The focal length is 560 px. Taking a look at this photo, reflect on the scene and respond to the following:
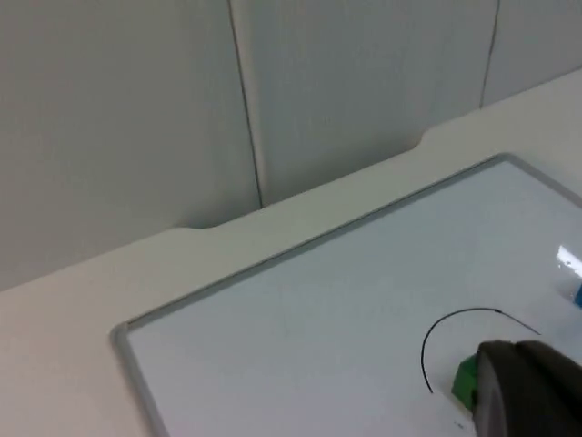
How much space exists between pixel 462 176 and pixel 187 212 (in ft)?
1.245

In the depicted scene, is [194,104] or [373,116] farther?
[373,116]

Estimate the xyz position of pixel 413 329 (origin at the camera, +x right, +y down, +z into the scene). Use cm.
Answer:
(12.4, 10.6, 58.8)

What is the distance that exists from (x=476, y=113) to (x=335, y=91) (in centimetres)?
28.4

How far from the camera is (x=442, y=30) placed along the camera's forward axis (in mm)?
768

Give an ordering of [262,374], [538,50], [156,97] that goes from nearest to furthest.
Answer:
[262,374]
[156,97]
[538,50]

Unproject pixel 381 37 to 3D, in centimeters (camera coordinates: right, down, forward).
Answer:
(11.2, -24.6, 72.3)

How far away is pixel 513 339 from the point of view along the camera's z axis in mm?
571

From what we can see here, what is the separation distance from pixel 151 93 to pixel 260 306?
0.263 meters

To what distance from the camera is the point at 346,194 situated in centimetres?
76.8

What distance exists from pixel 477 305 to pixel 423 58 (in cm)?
36.6

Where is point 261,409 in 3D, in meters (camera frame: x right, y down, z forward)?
(-0.032, 0.171, 0.532)

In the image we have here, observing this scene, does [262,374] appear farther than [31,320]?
No

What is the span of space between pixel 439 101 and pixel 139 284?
52.0 centimetres

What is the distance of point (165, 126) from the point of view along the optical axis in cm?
64.7

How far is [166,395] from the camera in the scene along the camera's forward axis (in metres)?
0.549

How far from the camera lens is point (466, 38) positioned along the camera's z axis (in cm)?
80.0

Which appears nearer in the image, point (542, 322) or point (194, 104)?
point (542, 322)

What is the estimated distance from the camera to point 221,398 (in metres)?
0.543

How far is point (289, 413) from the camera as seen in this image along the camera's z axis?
0.526 metres

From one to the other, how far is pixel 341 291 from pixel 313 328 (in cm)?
6.0

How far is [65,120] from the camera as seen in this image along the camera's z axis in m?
0.584

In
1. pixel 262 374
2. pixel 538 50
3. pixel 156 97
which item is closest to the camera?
pixel 262 374
